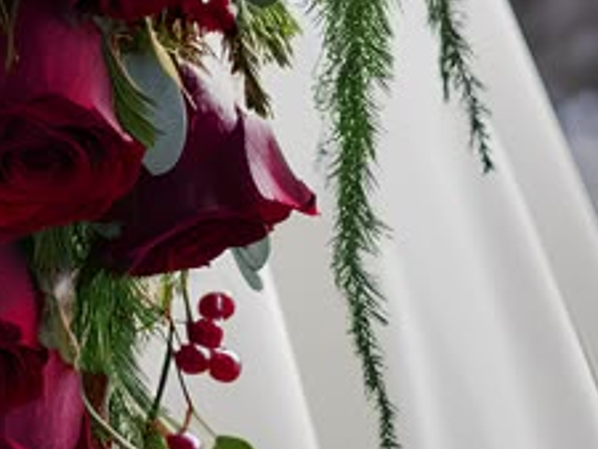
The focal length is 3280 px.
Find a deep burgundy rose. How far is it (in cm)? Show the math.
Position in the image: (33, 128)
Edges: (1, 237), (67, 9)
Apparent span = √((67 - 1)² + (237 - 9)²) = 237 px
Physical span ≈ 7.7 cm
Distance = focal length × physical span / apparent span = 3280 × 7.7 / 237 = 106.6 cm
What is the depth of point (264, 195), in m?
1.11
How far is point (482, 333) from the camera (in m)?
1.52
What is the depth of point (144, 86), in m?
1.11
